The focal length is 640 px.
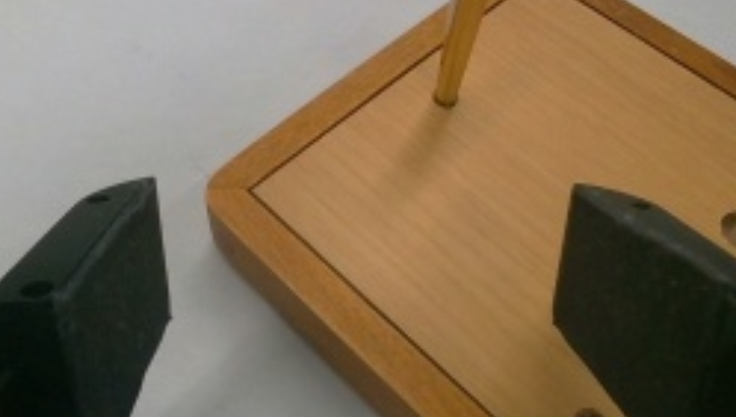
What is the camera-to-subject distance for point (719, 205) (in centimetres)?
14.1

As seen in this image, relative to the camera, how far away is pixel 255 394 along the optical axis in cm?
13.1

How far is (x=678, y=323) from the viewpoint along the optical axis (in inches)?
3.15

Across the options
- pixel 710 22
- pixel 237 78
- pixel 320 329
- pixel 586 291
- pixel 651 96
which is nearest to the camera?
pixel 586 291

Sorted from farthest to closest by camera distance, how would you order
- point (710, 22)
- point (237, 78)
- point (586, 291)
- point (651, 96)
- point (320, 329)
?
point (710, 22), point (237, 78), point (651, 96), point (320, 329), point (586, 291)

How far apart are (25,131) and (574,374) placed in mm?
142

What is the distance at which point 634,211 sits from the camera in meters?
0.095

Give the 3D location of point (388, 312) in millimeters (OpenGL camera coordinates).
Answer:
(4, -19, -120)

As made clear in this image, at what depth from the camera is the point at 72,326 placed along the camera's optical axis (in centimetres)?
6.8

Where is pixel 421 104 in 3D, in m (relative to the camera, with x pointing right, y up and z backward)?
(0.012, 0.023, -0.148)

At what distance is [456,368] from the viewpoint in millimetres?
115

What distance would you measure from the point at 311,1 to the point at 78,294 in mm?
146

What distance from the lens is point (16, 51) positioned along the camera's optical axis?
17.4cm

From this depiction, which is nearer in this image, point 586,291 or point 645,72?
point 586,291

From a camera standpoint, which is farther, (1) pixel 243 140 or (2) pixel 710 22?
(2) pixel 710 22

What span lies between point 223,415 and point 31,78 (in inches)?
4.25

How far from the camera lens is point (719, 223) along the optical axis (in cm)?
13.9

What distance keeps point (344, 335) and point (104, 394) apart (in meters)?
0.049

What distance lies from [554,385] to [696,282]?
0.045m

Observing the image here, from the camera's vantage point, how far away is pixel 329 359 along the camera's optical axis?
0.428 ft

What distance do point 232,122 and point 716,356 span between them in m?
0.127

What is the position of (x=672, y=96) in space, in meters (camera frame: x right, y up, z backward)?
(0.071, 0.026, -0.157)

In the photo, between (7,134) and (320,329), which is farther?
(7,134)
